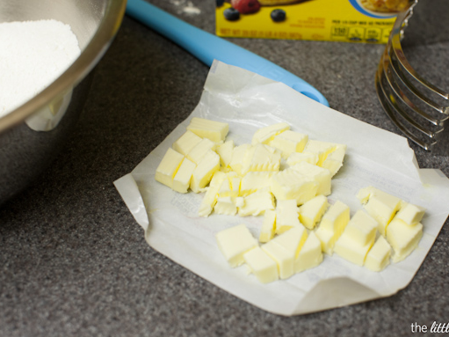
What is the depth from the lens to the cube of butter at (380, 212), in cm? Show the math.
Opposite edges: (356, 195), (393, 216)
Real span across the view ≈ 2.3 cm
Span in the image = √((393 − 356)² + (216 − 195)²) = 43 px
Focal length ≈ 730 px
Distance = focal length × real span / span in the image = 730 × 2.3 / 43 = 39.0 cm
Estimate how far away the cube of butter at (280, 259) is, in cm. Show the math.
Opposite edges: (270, 240), (291, 275)
Real span across the view ≈ 2.1 cm
Span in the image = √((291 − 270)² + (275 − 240)²) = 41 px
Distance = focal length × real span / span in the image = 730 × 2.1 / 41 = 37.4 cm
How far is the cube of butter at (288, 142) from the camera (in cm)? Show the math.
Opposite edges: (269, 143), (306, 143)
Real span across the view ≈ 2.1 cm
Span in the image = 306 − 269 = 37 px
Distance = focal length × real span / span in the image = 730 × 2.1 / 37 = 41.4 cm
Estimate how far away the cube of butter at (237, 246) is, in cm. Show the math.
Opposite edges: (221, 231), (242, 264)
Real span across the view ≈ 2.0 cm
Span in the image = √((242 − 221)² + (264 − 231)²) = 39 px
Distance = focal length × real span / span in the image = 730 × 2.0 / 39 = 37.4 cm
